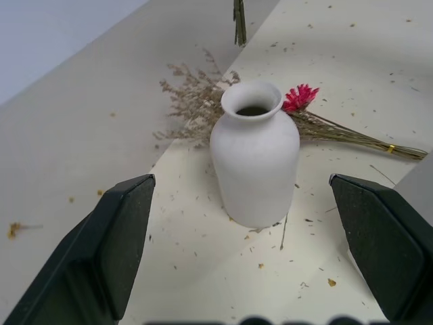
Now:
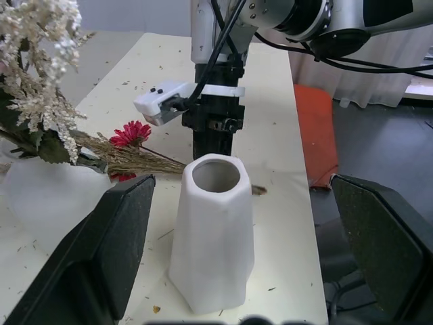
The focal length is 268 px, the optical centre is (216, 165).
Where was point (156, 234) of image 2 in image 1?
[324, 207]
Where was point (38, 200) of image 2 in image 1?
[245, 159]
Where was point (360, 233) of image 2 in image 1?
on the gripper
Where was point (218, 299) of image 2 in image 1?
hidden
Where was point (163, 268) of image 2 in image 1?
[335, 243]
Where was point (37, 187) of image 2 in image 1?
[246, 146]
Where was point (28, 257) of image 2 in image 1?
[205, 208]
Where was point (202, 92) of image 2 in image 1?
moved
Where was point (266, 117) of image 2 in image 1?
out of view
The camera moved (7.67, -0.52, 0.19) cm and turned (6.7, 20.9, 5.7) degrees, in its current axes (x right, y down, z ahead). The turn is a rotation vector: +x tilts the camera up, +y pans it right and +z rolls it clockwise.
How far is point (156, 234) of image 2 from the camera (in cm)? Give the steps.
Same point in image 1: (324, 207)
Lens distortion: small
Corrected for the turn = (324, 207) rotated by (-6.7, -20.9, -5.7) degrees = (227, 230)
Shift in x = 227 - 156 = 71 px
Pixels from centre = 227 - 216 = 11 px
Depth = (focal length * move right - pixels from centre * move ahead) / shift = (268 * 7.67 - 11 * 0.19) / 71 = (2055.56 - 2.09) / 71 = 2053.47 / 71 = 28.9 cm
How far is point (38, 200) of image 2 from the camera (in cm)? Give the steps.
Same point in image 1: (245, 159)
Lens distortion: small
Corrected for the turn = (245, 159) rotated by (-6.7, -20.9, -5.7) degrees = (146, 193)
Shift in x = 146 - 38 = 108 px
Pixels from centre = 146 - 216 = -70 px
Depth = (focal length * move right - pixels from centre * move ahead) / shift = (268 * 7.67 - (-70) * 0.19) / 108 = (2055.56 - (-13.3)) / 108 = 2068.86 / 108 = 19.2 cm
